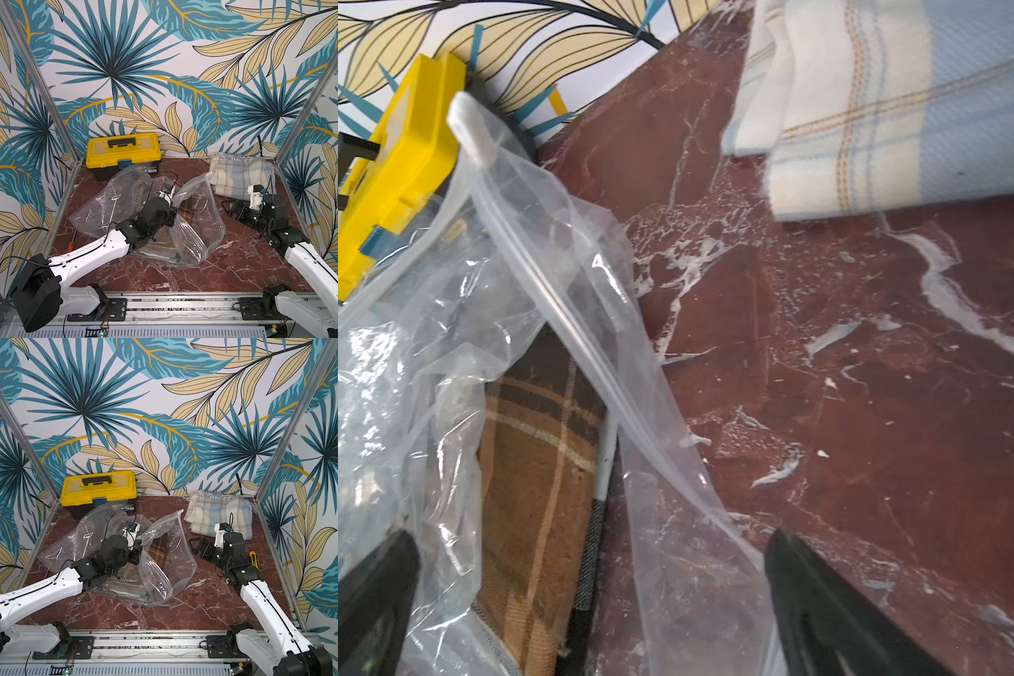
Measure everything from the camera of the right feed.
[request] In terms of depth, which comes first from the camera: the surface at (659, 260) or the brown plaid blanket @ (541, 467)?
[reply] brown plaid blanket @ (541, 467)
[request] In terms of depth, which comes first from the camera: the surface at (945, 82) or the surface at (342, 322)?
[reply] surface at (342, 322)
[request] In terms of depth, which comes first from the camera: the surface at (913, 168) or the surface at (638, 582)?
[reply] surface at (913, 168)
